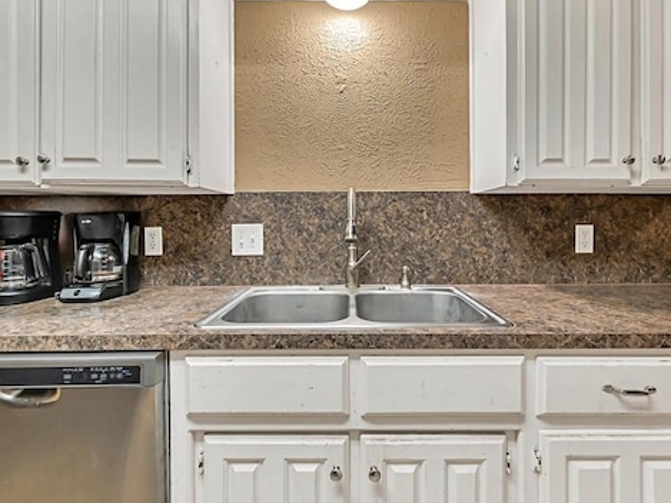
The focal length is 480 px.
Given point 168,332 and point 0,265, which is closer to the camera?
point 168,332

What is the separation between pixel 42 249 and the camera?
174 centimetres

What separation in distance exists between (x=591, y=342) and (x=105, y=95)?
5.25 feet

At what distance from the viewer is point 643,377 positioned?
1.20 metres

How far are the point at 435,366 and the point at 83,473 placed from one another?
2.95 ft

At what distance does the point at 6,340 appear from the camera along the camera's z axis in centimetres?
122

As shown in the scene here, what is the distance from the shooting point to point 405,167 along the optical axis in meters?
1.98

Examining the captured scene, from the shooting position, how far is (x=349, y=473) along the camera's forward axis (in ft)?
4.10

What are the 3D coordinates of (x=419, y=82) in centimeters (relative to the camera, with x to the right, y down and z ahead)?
(35, -70, 197)

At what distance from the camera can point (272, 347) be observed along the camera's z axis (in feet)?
4.03

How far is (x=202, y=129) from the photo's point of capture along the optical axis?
5.31 ft

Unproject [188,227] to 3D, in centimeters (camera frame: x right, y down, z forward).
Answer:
(-59, -10, 196)

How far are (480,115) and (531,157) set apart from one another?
0.41 metres

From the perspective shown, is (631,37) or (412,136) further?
(412,136)

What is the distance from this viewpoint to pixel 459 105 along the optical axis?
197 cm

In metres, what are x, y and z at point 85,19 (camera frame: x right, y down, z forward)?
(-0.80, -0.75, 1.54)

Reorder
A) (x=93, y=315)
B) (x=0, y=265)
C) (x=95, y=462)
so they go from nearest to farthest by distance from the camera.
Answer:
1. (x=95, y=462)
2. (x=93, y=315)
3. (x=0, y=265)

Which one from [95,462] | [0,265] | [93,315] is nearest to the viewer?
[95,462]

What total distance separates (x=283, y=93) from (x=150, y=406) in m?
1.31

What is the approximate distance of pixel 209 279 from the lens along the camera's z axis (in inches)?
77.3

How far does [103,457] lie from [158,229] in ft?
3.18

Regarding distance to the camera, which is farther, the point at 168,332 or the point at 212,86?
the point at 212,86

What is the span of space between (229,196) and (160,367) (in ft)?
2.94
